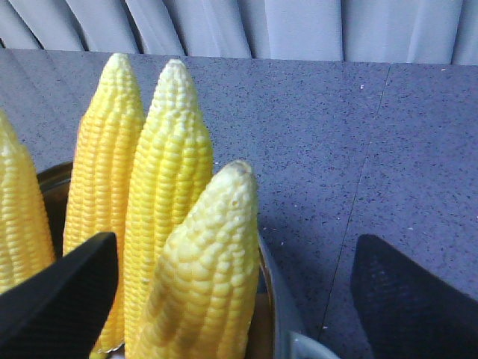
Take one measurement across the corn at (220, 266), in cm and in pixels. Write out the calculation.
Physical size ≈ 3.6 cm
Endpoints: (162, 254), (258, 274)
Apparent size = √((258 − 162)² + (274 − 254)²) = 98 px
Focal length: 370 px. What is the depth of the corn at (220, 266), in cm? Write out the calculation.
Depth = focal length × physical size / apparent size = 370 × 3.6 / 98 = 13.6 cm
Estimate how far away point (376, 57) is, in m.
0.473
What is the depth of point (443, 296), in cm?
8.3
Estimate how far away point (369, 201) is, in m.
0.345
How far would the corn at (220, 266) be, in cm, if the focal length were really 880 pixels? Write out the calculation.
Depth = focal length × physical size / apparent size = 880 × 3.6 / 98 = 32.3 cm
